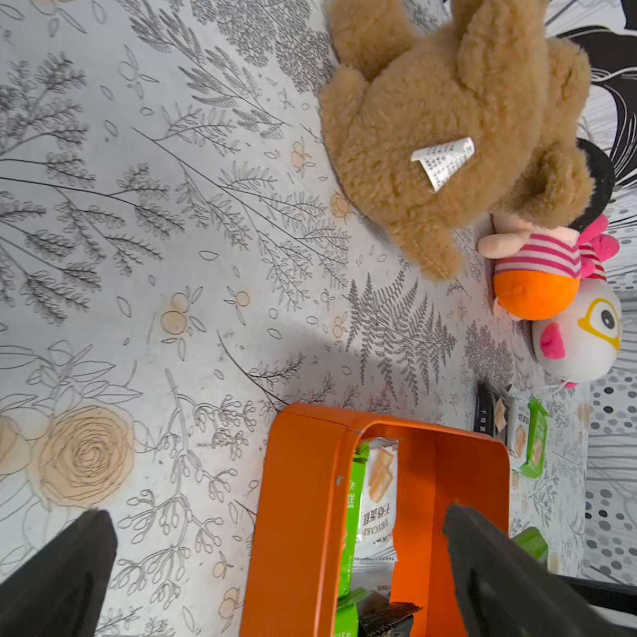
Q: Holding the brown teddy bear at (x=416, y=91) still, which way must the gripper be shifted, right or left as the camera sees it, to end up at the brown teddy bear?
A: Right.
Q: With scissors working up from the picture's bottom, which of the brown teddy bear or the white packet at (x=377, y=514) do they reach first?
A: The white packet.
